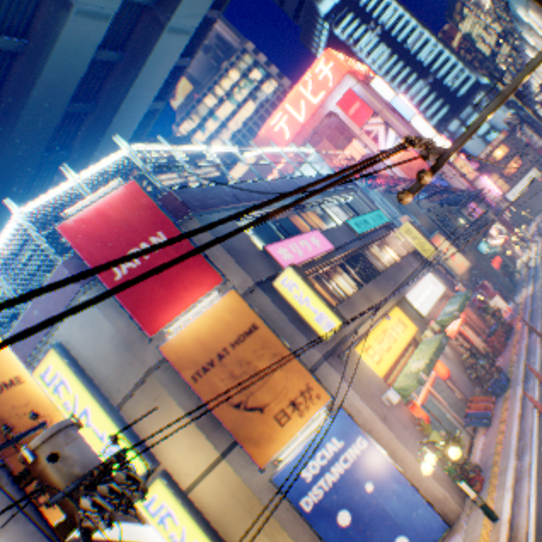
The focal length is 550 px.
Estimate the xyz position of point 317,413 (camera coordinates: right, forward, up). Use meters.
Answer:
(1.44, 15.71, -3.91)

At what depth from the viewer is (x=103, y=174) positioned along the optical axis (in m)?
34.7

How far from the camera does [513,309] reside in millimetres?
32197

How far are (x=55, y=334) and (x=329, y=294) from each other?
9.22 metres

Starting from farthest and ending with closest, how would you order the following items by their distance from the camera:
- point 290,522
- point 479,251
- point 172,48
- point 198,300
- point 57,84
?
point 479,251 → point 172,48 → point 57,84 → point 198,300 → point 290,522

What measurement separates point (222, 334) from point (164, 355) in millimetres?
1617

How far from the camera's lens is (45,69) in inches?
979

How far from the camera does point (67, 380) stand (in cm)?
1707

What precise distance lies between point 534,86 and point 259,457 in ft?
152

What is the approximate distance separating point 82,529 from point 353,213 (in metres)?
23.6

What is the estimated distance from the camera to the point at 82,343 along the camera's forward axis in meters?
17.0

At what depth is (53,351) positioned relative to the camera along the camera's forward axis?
673 inches

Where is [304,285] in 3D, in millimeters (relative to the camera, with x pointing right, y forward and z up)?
(1143, 17094, -382)

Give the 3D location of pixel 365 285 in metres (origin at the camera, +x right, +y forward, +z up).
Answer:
(3.96, 22.01, -0.52)

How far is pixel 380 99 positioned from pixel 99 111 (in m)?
40.3

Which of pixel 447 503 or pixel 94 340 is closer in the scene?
pixel 447 503

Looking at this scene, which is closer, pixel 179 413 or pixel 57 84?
pixel 179 413

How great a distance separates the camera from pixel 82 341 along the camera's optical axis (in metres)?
17.0

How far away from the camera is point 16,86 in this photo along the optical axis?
85.6 feet

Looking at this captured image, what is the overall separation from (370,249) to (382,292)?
496 centimetres

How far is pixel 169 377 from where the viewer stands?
16.0 metres

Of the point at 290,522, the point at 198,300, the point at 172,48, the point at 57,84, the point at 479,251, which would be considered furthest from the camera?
the point at 479,251

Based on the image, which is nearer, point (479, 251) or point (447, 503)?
point (447, 503)
